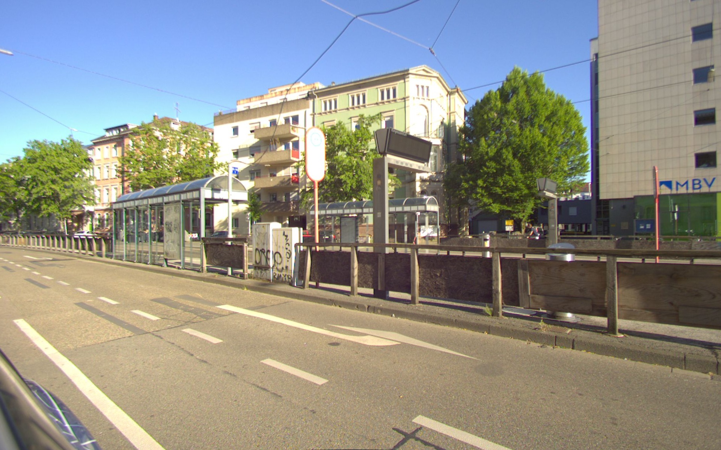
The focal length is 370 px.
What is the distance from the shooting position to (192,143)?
42906 millimetres

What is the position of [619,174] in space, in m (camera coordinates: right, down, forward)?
(23.20, -4.21, 32.80)

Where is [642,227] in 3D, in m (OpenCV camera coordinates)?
(21.46, 0.26, 27.93)

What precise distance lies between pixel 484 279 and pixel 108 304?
23.3 ft

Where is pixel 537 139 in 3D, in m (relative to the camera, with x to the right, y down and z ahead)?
(13.55, -6.08, 27.72)

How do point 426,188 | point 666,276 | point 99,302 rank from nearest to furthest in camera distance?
point 666,276, point 99,302, point 426,188

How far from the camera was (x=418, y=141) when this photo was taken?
7968 mm

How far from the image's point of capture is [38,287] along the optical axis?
32.5 ft

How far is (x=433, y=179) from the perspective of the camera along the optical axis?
3477 centimetres

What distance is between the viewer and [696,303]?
4.11 meters

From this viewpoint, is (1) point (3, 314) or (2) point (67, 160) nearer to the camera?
(1) point (3, 314)

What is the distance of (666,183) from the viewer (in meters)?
27.6

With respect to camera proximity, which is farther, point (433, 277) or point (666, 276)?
point (433, 277)

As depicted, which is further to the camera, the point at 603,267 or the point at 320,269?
the point at 320,269

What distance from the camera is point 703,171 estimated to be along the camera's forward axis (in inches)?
1151

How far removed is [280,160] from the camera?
40911mm

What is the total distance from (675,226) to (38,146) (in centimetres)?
7542

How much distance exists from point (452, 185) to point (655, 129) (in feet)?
56.7

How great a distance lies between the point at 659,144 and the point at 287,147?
35.5m

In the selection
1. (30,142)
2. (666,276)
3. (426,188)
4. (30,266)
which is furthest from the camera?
(30,142)

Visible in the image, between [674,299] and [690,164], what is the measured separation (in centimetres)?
3478

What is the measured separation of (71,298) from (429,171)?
327 inches

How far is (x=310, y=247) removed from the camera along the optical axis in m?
8.34
